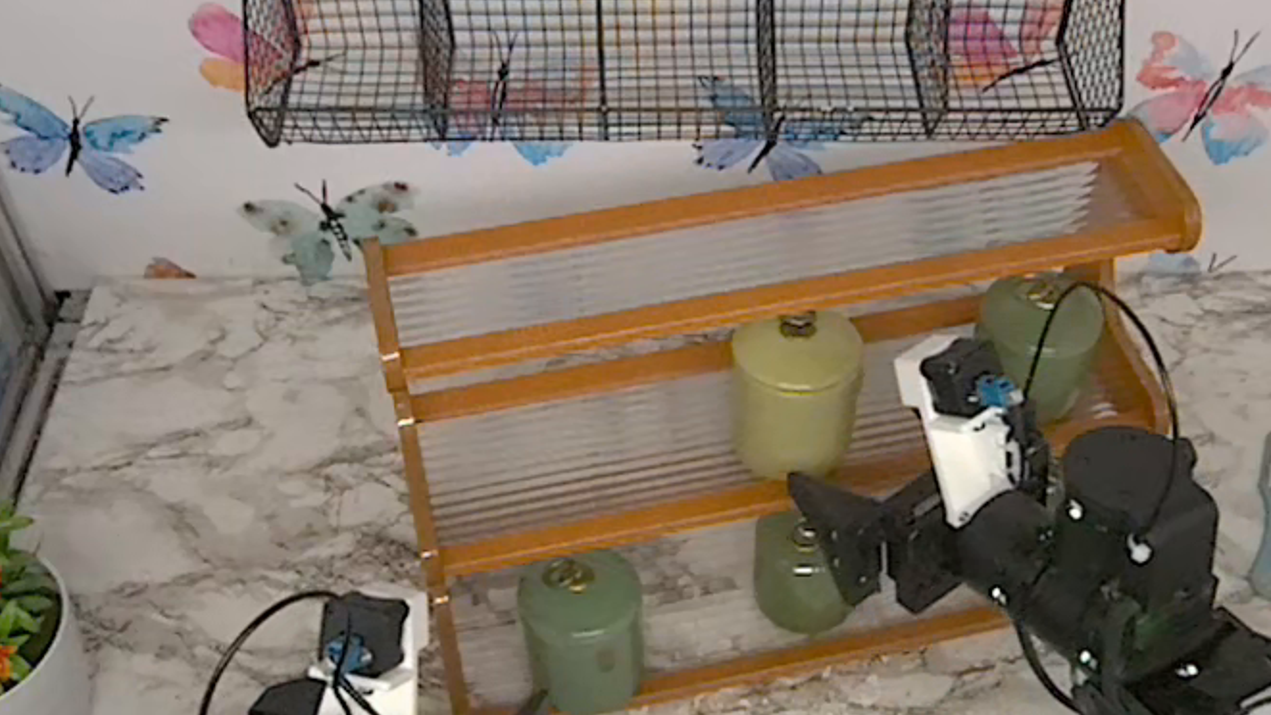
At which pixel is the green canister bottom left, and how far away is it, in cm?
(585, 610), 92.2 cm
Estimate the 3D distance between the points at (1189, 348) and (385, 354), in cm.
72.6
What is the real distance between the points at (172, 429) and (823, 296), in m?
0.580
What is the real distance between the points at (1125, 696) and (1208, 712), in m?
0.041
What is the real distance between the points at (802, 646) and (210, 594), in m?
0.430
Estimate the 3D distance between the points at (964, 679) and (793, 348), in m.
0.291
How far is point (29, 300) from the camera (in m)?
1.236
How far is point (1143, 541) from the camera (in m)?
0.629
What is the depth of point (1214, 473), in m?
1.120
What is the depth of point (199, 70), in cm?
109.1
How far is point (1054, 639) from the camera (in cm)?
70.9
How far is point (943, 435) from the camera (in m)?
0.717
